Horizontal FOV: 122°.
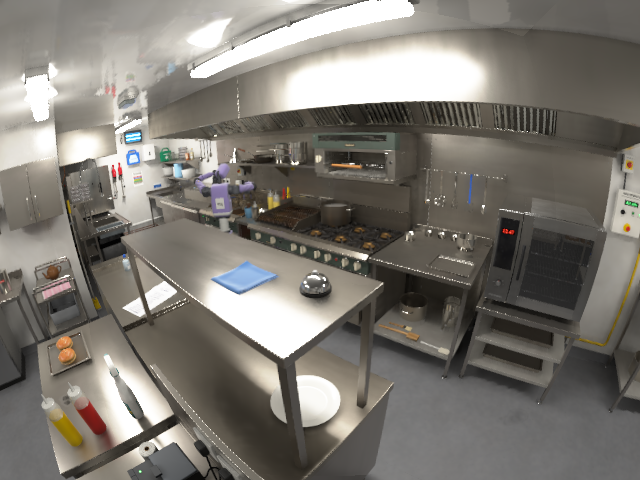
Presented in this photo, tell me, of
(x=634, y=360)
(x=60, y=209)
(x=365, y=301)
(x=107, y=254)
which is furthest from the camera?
(x=107, y=254)

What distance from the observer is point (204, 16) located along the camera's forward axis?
94.1cm

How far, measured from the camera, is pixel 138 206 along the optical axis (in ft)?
18.94

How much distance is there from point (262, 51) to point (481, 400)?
270.7 centimetres

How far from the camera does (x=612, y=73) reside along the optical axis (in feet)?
2.30

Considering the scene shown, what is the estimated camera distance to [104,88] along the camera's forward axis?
1675 millimetres

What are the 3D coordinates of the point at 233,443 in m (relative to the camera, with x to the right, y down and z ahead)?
(-0.302, 0.710, 0.854)

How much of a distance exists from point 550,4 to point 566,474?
2510 mm

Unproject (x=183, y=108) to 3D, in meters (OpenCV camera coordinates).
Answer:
(-1.521, -1.465, 2.900)

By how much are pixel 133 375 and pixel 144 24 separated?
4.992ft

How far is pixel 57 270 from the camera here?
2.16m

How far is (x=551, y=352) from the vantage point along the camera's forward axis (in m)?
1.62

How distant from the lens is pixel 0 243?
70.33 inches

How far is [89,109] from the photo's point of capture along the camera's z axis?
2.25 meters

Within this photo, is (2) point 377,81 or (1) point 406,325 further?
(1) point 406,325

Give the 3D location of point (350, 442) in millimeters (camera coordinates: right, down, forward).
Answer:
(114, 754, 942)

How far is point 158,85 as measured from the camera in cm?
204.9

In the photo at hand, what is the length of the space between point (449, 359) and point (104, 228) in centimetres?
449.0

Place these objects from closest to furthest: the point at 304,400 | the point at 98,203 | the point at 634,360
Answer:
the point at 304,400 < the point at 634,360 < the point at 98,203

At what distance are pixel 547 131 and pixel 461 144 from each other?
793mm

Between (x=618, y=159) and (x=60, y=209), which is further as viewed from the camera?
(x=60, y=209)

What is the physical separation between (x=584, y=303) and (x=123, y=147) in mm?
7369
